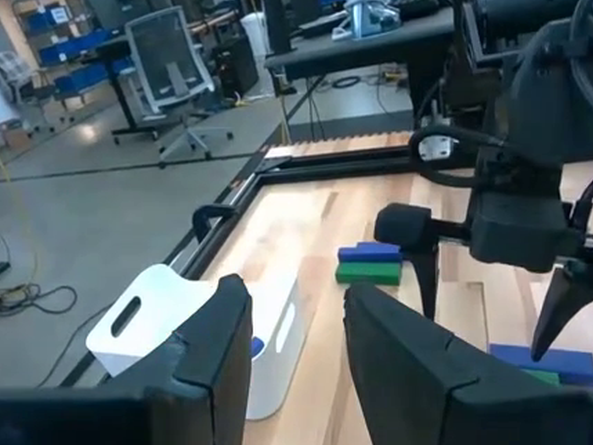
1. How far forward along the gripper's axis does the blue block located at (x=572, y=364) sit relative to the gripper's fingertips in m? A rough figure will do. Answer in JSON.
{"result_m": 0.20}
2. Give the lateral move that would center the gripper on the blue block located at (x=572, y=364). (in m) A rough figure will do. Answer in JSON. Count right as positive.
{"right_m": 0.24}
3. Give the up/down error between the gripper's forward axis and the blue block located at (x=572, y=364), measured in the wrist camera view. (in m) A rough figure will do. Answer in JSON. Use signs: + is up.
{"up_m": -0.17}
